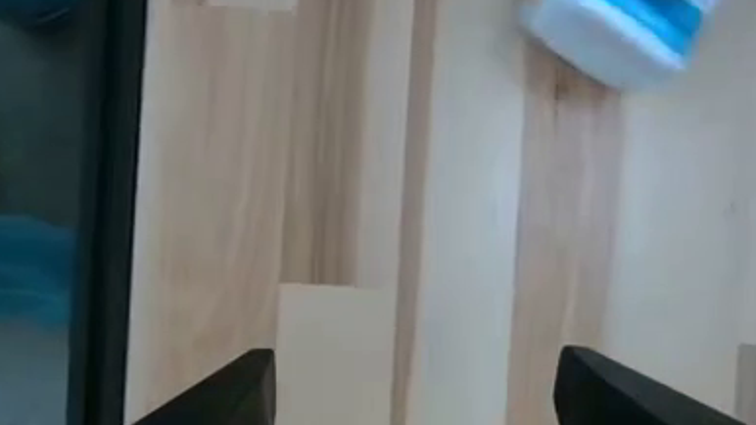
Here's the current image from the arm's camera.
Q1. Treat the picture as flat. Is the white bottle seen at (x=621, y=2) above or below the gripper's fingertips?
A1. above

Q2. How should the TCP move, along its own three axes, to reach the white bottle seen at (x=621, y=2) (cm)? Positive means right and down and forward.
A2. [7.1, -6.4, 12.1]

